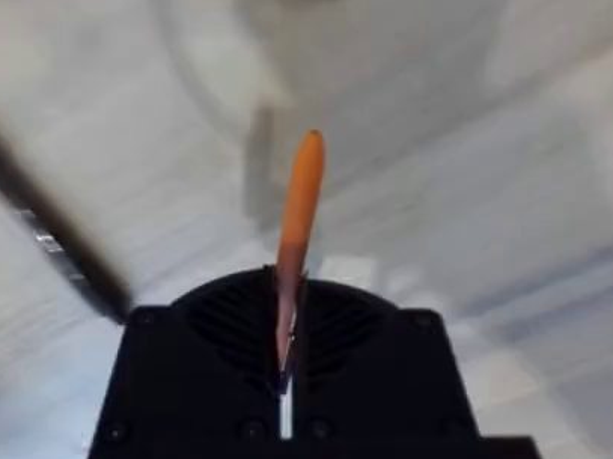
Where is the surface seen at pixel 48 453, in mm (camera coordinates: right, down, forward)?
(-165, 144, 343)

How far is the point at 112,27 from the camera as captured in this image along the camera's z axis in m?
0.217

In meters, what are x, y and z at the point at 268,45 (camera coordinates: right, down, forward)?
(-0.015, -0.073, 0.218)

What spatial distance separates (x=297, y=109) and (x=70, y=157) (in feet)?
0.349

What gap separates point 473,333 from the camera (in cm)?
28.1

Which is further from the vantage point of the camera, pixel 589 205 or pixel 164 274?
pixel 164 274

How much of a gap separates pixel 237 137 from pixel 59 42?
0.266 feet

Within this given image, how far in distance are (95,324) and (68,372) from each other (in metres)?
0.043

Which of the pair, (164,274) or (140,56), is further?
(164,274)

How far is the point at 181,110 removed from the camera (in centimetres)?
23.3

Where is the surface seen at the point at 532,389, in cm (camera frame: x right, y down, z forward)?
(11.9, 8.4, 29.6)

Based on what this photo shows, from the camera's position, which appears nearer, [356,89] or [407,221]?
[356,89]

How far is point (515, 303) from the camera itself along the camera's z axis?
0.891 feet

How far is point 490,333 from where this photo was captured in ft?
0.922

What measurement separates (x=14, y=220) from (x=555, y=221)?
0.833 feet

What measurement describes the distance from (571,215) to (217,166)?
158 mm

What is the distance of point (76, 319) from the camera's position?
292 mm

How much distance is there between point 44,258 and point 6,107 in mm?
78

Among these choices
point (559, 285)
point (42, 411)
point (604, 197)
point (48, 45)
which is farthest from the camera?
point (42, 411)

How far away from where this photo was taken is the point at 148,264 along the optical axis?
273 millimetres

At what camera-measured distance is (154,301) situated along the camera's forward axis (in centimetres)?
28.4

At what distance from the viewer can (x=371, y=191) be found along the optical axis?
0.812 ft

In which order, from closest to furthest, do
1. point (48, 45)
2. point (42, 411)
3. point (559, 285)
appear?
1. point (48, 45)
2. point (559, 285)
3. point (42, 411)
